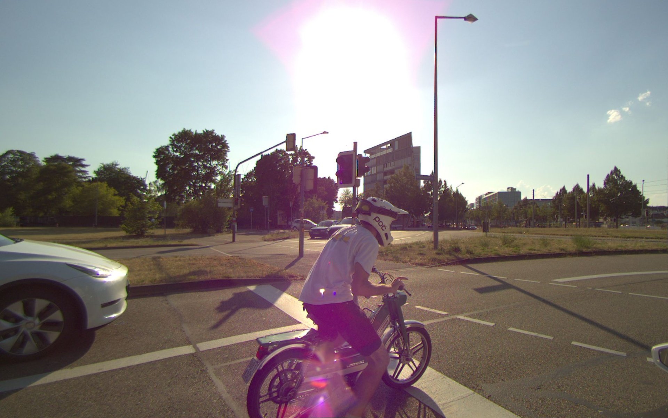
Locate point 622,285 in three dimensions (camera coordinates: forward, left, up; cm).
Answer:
(730, -609, -152)

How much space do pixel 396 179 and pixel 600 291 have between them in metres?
66.9

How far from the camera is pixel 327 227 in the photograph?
2.48 metres

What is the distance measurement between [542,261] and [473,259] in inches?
85.1

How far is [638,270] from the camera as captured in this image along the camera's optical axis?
9.45 metres

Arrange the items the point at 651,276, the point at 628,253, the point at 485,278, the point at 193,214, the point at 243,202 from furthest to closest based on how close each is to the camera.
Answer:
the point at 243,202 > the point at 193,214 > the point at 628,253 > the point at 651,276 > the point at 485,278

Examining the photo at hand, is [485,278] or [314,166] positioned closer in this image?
[485,278]

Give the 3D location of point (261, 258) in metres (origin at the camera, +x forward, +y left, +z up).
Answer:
(10.25, 2.23, -1.34)

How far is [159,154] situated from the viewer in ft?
231

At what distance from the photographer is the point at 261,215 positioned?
63.6m

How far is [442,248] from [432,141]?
14.3ft

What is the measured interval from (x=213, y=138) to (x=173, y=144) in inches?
300

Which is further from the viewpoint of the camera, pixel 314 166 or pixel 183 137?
pixel 183 137

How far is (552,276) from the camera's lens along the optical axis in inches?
325

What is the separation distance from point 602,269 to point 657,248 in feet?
29.8

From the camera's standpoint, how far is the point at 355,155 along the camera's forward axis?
383 inches

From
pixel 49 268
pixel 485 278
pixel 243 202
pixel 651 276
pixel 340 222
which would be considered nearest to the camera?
pixel 340 222

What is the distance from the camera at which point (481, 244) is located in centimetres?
1384

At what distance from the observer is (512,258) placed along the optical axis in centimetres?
1158

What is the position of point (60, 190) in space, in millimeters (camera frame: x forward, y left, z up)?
(68028, 54779, 4135)

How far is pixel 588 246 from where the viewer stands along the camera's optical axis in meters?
14.3

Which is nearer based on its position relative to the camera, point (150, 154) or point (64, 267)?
point (64, 267)

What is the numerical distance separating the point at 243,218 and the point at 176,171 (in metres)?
19.2
